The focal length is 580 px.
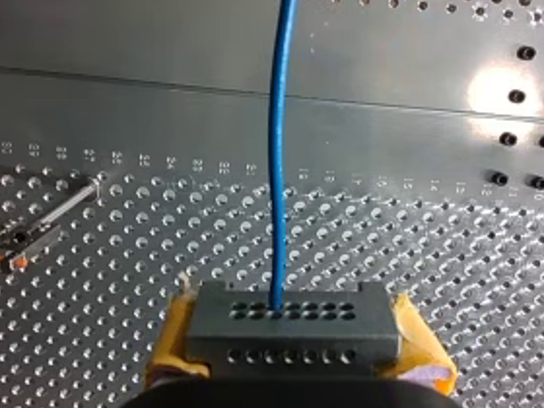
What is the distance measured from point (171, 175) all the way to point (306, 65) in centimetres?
12.8

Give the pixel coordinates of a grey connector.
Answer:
(294,319)

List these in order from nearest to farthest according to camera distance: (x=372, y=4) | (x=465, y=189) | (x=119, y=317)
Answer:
1. (x=372, y=4)
2. (x=465, y=189)
3. (x=119, y=317)

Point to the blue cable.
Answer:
(278, 136)

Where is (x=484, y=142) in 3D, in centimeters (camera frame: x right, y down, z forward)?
(15.7, -4.5, 43.3)

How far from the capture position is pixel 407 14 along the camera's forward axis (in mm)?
411

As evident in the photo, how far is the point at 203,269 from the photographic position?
46.2cm

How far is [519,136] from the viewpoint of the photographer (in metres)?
0.432

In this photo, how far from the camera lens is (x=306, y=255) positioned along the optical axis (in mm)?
457

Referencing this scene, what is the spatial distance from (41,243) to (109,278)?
0.155m

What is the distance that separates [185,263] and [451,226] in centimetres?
21.0

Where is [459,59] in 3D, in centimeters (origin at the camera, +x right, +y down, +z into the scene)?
(13.3, -10.2, 41.8)

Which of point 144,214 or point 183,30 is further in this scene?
point 144,214

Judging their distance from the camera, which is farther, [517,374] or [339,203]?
[517,374]

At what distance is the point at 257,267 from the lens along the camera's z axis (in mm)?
462

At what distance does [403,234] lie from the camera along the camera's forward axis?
452mm

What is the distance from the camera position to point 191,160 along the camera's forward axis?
0.440 meters

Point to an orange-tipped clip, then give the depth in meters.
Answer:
(10, 245), 0.306 meters

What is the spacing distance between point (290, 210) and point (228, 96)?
0.097 meters

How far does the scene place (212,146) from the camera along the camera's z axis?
437 millimetres
